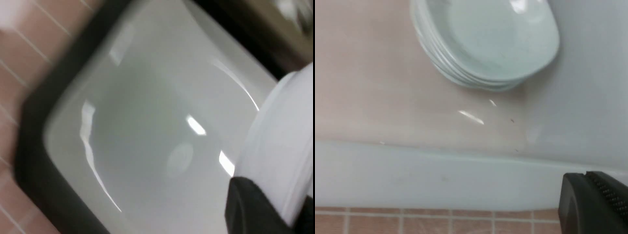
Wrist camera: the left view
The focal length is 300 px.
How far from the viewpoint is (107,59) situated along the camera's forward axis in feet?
1.09

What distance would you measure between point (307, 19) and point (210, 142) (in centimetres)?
15.4

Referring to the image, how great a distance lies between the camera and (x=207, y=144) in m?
0.33

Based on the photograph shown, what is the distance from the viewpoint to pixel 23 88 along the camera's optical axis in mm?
330

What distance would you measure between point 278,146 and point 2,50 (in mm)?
323

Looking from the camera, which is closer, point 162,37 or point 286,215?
point 286,215

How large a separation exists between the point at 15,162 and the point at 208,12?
27.0 centimetres

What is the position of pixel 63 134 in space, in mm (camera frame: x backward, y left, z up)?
(-328, 104, -20)

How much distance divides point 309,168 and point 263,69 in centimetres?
26.0

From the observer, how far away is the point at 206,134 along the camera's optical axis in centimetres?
33.5

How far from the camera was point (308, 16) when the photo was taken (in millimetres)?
289

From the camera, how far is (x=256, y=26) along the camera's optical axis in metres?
0.32

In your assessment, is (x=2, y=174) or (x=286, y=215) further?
(x=2, y=174)

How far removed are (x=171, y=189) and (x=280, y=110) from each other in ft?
0.77

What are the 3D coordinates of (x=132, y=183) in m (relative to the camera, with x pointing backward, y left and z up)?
(-0.328, 0.027, -0.074)

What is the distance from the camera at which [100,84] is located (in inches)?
13.07

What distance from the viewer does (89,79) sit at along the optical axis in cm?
33.1

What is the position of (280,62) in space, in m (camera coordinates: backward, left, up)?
(-0.327, -0.134, 0.059)

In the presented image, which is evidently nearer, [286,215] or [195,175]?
[286,215]

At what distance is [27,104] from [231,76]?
0.23 m

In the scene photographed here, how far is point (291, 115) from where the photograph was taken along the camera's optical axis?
105mm
